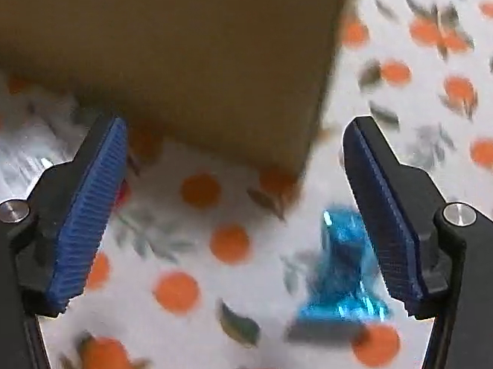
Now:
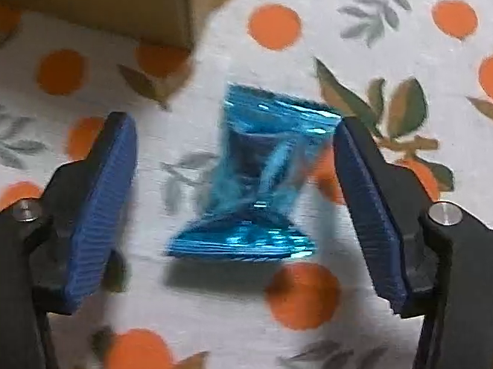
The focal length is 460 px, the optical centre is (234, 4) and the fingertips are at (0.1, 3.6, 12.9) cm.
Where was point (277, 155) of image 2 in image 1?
[366, 255]
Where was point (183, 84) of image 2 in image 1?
[294, 202]
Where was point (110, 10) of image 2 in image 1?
[244, 149]
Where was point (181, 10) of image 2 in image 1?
[302, 154]
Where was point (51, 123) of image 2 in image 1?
[196, 228]
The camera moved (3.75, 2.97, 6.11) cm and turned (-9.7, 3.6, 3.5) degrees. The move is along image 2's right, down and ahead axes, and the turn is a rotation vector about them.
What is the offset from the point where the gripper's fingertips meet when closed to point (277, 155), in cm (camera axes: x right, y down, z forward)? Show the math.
Same point in image 1: (366, 255)
Lens distortion: too large to triangulate
Depth by eye: about 12.1 cm
Right of the camera: about 1.2 cm
Down from the camera: about 4.2 cm
Offset = (right, down, depth) - fingertips = (1.2, 4.2, 12.1) - (0.1, 3.6, 12.9) = (1.1, 0.6, -0.8) cm
Is that point where the fingertips would close? yes
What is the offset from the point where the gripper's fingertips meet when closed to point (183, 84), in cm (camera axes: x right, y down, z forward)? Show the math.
Same point in image 1: (294, 202)
Lens distortion: too large to triangulate
Depth by eye: about 15.4 cm
Right of the camera = (x - centre x) * depth / focal length = (183 - 234) * 15.4 / 460 = -1.7 cm
Down from the camera = (y - centre y) * depth / focal length = (84 - 4) * 15.4 / 460 = 2.7 cm
Offset = (right, down, depth) - fingertips = (-1.7, 2.7, 15.4) - (0.1, 3.6, 12.9) = (-1.8, -0.9, 2.5) cm
Is that point where the fingertips would close? no
